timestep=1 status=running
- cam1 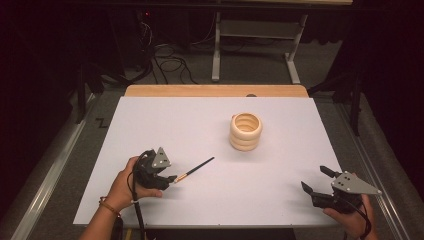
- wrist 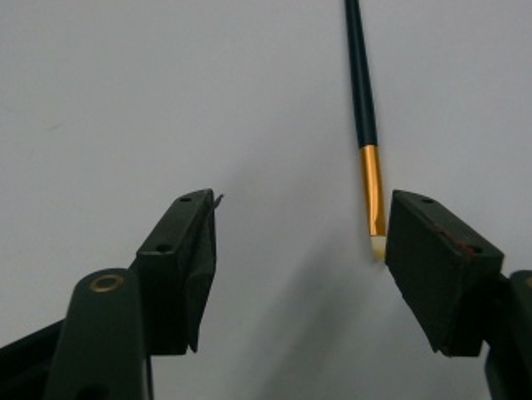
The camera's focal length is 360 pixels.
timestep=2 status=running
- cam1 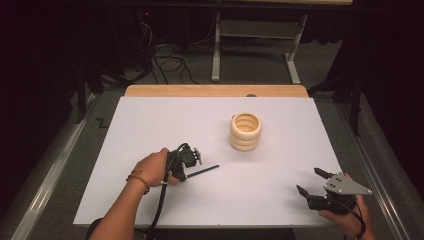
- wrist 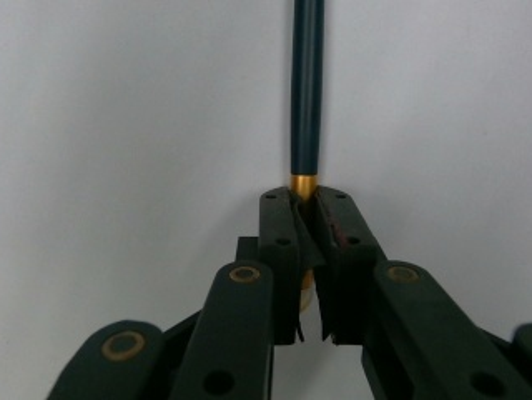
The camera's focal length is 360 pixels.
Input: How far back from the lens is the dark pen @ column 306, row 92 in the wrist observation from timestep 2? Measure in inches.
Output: 3.6 in
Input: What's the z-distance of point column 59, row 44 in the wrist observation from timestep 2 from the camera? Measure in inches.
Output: 4.0 in
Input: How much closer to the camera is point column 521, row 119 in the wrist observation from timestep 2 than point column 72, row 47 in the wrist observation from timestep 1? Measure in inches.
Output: 3.8 in
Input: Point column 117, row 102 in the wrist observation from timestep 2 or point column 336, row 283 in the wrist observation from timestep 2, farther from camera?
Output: point column 117, row 102 in the wrist observation from timestep 2
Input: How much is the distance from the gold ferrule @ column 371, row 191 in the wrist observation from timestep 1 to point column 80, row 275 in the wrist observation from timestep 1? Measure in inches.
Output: 5.1 in
